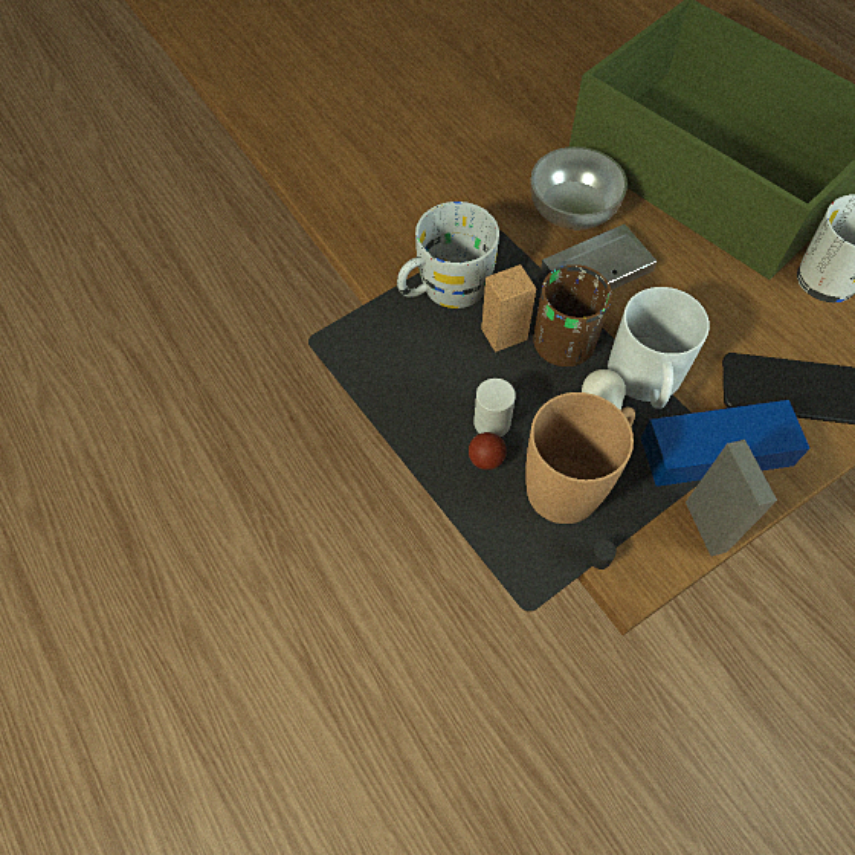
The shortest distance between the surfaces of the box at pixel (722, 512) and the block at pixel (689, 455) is 19 mm.
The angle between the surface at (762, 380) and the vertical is 90°.
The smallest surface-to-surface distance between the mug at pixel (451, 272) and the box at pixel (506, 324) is 28 mm.
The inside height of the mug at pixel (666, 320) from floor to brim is 88 mm.
